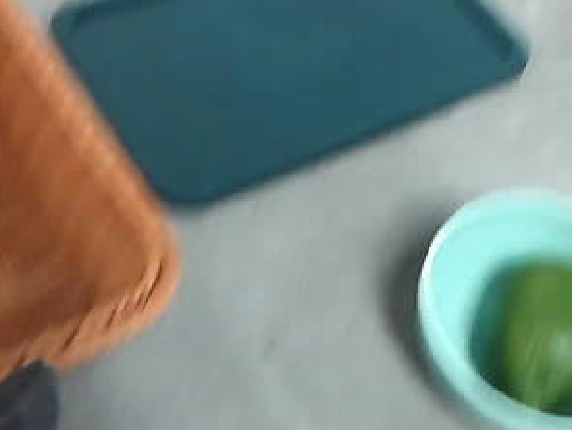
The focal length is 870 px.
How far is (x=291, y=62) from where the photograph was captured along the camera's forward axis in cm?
51.4

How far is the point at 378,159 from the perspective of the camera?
0.489 m

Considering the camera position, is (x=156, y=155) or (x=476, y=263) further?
(x=156, y=155)

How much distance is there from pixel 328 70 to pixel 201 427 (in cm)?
22.2

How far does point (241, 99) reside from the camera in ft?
1.618

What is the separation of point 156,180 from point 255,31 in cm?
12.3

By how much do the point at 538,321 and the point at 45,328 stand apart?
224 mm

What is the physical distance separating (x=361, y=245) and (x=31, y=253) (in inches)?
6.42

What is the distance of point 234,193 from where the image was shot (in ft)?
1.513

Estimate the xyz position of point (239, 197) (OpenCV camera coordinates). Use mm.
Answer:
(-24, -9, 463)

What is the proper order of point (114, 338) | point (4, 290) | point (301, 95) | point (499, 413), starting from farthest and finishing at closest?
point (301, 95), point (4, 290), point (499, 413), point (114, 338)

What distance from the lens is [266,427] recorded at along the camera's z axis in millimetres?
402

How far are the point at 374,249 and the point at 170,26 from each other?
0.600 ft

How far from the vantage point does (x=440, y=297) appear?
418mm

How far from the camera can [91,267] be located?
0.414m

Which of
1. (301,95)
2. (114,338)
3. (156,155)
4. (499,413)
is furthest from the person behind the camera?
(301,95)

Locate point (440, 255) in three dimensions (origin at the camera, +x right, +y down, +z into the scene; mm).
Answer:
(73, 19, 413)

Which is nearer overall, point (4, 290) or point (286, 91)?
point (4, 290)

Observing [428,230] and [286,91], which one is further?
[286,91]

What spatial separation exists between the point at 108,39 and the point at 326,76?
0.127 m

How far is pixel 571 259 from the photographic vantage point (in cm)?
42.7

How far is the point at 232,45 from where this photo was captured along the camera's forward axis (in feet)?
1.686

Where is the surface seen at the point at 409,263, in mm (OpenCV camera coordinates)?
(65, 25, 457)
